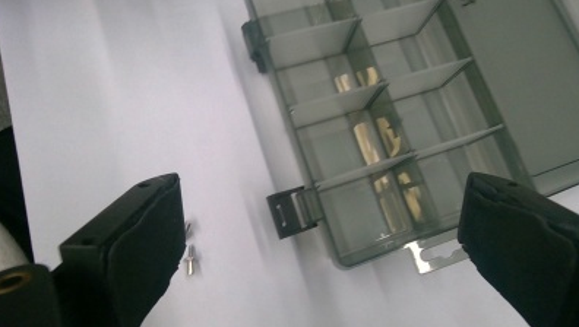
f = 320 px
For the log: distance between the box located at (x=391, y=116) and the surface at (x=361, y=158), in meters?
0.039 meters.

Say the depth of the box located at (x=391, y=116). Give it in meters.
0.203 meters.

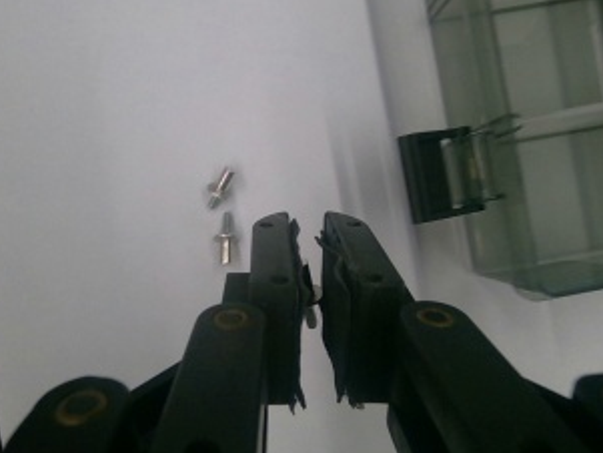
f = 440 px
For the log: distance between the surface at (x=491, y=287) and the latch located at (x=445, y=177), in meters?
0.056 meters.

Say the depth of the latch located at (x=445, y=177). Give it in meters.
0.135 meters.

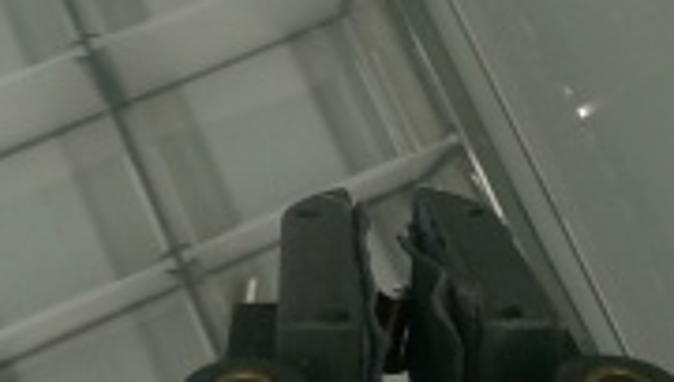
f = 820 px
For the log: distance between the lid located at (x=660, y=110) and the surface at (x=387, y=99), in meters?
0.071 meters.

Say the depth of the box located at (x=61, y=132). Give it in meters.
0.202 meters.

